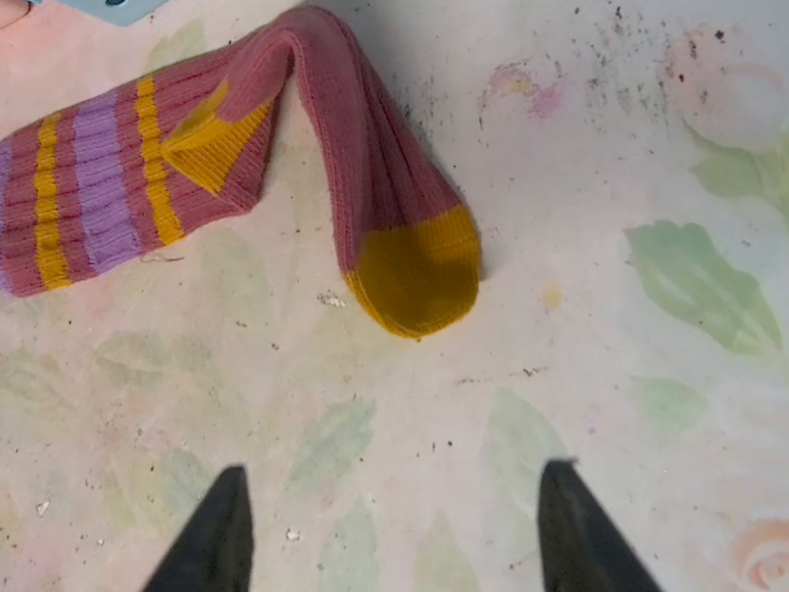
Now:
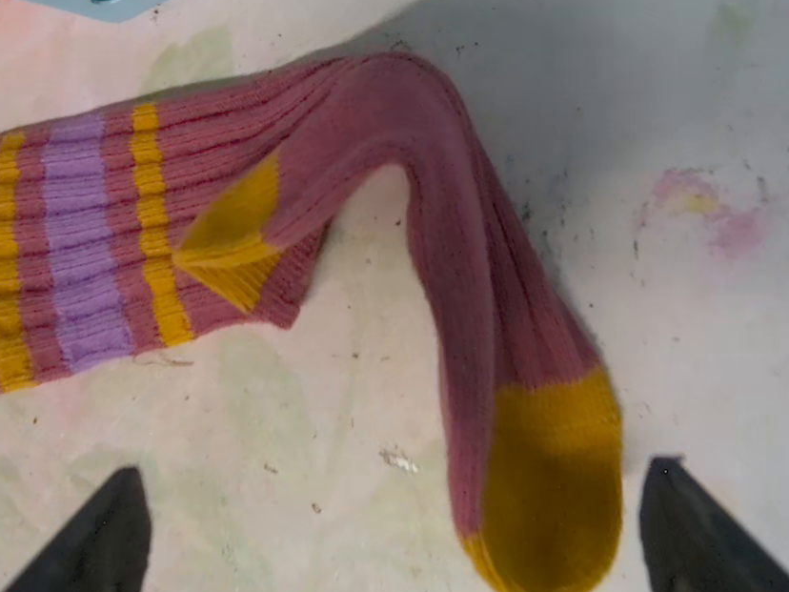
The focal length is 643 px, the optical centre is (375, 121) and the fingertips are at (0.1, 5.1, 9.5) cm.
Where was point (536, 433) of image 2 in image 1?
[417, 250]
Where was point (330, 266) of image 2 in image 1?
[277, 171]
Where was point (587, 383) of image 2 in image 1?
[452, 215]
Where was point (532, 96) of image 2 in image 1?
[406, 33]
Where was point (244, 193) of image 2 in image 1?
[207, 103]
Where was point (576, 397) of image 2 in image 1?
[445, 224]
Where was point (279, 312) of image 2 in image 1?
[239, 196]
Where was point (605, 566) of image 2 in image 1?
[460, 315]
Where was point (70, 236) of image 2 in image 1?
[94, 176]
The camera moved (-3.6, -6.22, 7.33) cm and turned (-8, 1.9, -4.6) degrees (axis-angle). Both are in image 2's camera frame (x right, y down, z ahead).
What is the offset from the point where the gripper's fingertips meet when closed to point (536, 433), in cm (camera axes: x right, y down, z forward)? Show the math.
Same point in image 1: (417, 250)
Lens distortion: small
Without the rotation = (417, 250) rotated by (8, -1.9, 4.6) degrees = (388, 161)
Parallax in y = 161 - 433 = -272 px
Pixels from centre = 161 - 121 = 40 px
Depth = (focal length × move down - pixels from centre × move ahead) / parallax = (643 × (-6.22) - 40 × 7.33) / (-272) = (-3999.46 - 293.2) / (-272) = -4292.66 / (-272) = 15.8 cm
Right of the camera ≈ 4.0 cm
Down from the camera ≈ 7.1 cm
Offset = (right, down, depth) - fingertips = (4.0, 7.1, 15.8) - (0.1, 5.1, 9.5) = (3.9, 2.0, 6.3) cm
Between the fingers? no
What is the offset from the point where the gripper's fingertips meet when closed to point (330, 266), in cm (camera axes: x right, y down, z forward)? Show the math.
Same point in image 1: (277, 171)
Lens distortion: small
Without the rotation = (277, 171) rotated by (8, -1.9, 4.6) degrees = (255, 72)
Parallax in y = 72 - 266 = -194 px
Pixels from centre = 72 - 121 = -49 px
Depth = (focal length × move down - pixels from centre × move ahead) / parallax = (643 × (-6.22) - (-49) × 7.33) / (-194) = (-3999.46 - (-359.17)) / (-194) = -3640.29 / (-194) = 18.8 cm
Right of the camera ≈ -1.3 cm
Down from the camera ≈ 3.9 cm
Offset = (right, down, depth) - fingertips = (-1.3, 3.9, 18.8) - (0.1, 5.1, 9.5) = (-1.4, -1.2, 9.3) cm
Between the fingers? no
